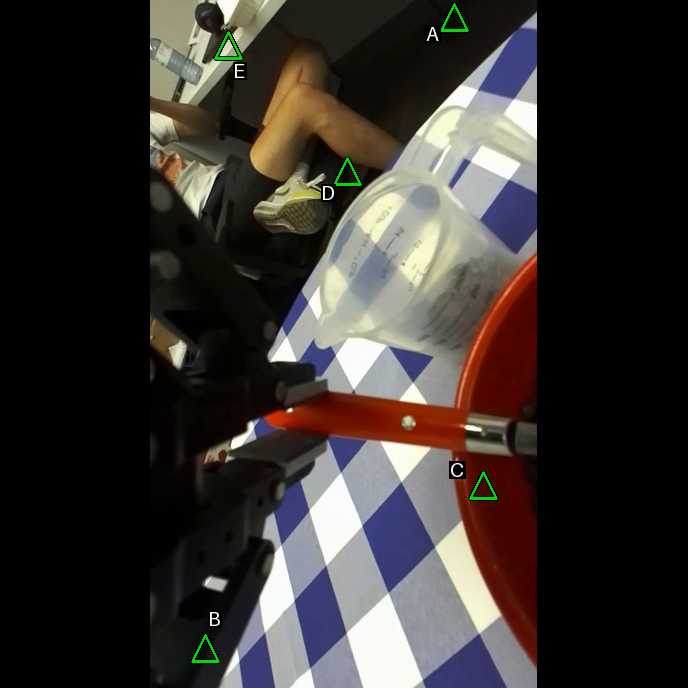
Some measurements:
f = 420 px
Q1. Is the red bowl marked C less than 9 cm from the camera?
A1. no

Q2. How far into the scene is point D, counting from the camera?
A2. about 119.8 cm

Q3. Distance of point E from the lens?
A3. about 130.8 cm

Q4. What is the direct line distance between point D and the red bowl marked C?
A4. about 117.4 cm

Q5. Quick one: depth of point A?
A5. about 174.5 cm

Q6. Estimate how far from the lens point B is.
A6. about 10.1 cm

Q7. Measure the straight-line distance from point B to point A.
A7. about 225.1 cm

